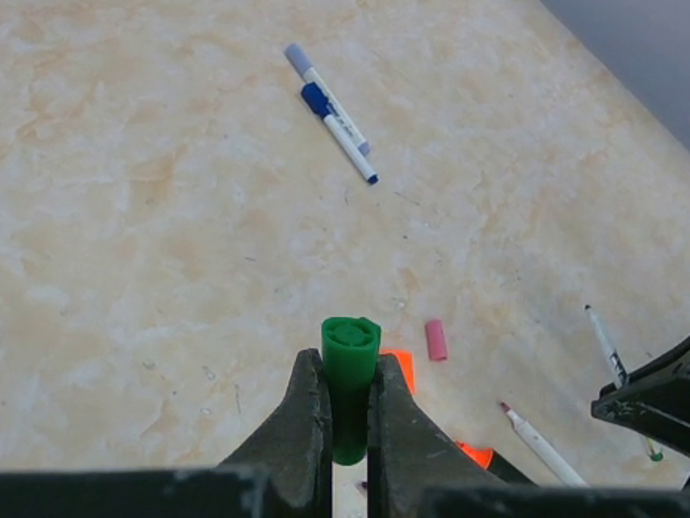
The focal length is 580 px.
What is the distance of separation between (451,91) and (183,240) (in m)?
0.32

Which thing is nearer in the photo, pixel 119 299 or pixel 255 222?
pixel 119 299

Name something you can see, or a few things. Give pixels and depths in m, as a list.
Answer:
- green cap [350, 341]: 0.117 m

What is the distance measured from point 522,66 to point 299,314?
0.41m

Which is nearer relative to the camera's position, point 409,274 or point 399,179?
point 409,274

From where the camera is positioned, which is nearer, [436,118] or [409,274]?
[409,274]

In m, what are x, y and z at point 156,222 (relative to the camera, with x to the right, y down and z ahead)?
(-0.134, -0.026, 0.418)

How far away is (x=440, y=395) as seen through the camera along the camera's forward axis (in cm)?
42.7

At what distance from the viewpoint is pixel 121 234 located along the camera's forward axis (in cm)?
40.4

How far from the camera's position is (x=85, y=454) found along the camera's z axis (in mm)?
333

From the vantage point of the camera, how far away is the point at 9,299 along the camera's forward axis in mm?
360

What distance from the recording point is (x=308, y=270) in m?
0.44

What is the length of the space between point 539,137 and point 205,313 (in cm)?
39.2

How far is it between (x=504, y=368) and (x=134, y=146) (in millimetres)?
332

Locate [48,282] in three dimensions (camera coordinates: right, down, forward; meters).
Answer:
(-0.191, 0.015, 0.373)

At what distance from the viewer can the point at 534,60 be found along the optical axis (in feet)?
2.16

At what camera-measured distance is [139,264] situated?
399 millimetres

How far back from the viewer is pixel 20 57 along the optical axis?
1.459ft
